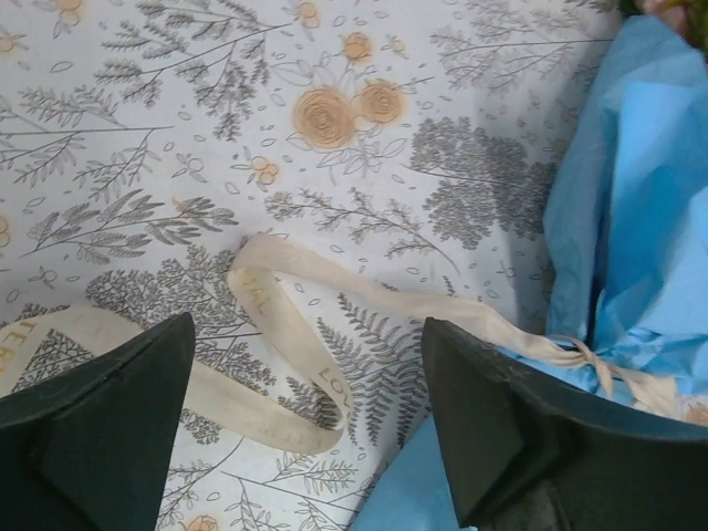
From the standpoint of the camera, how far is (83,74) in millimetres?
249

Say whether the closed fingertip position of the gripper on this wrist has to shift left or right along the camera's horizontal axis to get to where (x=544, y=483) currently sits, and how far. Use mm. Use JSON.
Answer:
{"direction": "right", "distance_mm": 44}

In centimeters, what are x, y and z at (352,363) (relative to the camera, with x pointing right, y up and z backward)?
(-0.2, -5.8, -28.3)

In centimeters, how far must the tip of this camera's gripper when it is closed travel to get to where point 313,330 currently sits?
13.0

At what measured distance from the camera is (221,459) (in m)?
0.25

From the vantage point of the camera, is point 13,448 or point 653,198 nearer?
point 13,448

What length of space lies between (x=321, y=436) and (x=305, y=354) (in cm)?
4.7

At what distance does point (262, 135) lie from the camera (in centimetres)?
28.0

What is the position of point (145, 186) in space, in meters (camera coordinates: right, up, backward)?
(-0.115, 0.044, -0.253)

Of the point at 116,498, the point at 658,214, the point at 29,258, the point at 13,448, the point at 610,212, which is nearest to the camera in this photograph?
the point at 13,448

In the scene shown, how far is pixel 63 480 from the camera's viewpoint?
0.07m

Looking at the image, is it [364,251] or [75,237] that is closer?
[75,237]

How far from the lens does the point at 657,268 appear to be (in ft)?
0.86

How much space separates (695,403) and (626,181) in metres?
0.20

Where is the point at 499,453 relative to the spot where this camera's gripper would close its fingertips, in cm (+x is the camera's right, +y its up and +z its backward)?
(4.2, -1.5, 5.7)

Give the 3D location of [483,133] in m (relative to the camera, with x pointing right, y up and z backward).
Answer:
(0.088, 0.091, -0.334)

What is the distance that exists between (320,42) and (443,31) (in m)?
0.09

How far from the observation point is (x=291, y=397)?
10.55 inches

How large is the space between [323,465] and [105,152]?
0.21 metres

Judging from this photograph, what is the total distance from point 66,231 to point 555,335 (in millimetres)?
282

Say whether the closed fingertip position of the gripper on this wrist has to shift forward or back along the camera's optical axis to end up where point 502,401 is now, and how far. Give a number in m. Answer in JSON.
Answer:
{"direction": "back", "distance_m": 0.058}

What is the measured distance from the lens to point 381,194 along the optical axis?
0.30 metres

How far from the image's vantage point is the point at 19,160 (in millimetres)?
233

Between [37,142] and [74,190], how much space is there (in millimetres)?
32

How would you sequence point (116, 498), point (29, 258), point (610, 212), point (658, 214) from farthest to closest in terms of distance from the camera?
point (610, 212) > point (658, 214) > point (29, 258) > point (116, 498)

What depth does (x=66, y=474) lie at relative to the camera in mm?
70

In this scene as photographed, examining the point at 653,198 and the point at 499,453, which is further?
the point at 653,198
